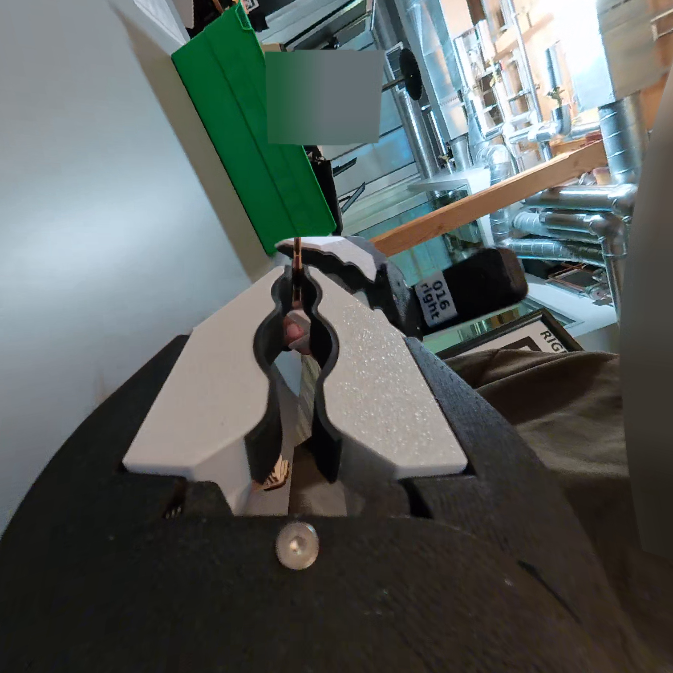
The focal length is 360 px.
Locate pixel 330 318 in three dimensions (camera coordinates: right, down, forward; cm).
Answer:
(-0.2, -0.6, 10.3)

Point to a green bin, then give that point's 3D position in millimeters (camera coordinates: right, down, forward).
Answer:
[245, 142], at (-115, -244, 417)

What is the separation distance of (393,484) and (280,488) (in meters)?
0.198

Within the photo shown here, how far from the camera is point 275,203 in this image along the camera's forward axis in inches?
17.62

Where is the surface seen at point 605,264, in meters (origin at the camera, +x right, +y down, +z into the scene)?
(1.835, -0.522, 2.639)

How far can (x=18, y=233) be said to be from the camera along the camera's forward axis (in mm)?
109

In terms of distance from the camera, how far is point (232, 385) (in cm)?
8.0

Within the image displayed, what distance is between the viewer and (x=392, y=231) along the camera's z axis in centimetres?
291.1

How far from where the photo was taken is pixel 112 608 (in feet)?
0.149

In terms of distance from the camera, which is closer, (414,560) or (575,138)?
(414,560)

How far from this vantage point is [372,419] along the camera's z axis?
0.076 m

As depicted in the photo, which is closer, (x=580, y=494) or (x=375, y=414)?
(x=375, y=414)

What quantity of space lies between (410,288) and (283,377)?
0.143m

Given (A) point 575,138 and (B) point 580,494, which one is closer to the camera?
(B) point 580,494

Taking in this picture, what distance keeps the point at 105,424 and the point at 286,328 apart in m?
0.193

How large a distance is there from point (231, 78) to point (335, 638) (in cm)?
49.9

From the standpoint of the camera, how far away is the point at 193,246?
9.78 inches

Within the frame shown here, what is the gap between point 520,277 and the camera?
0.867 feet
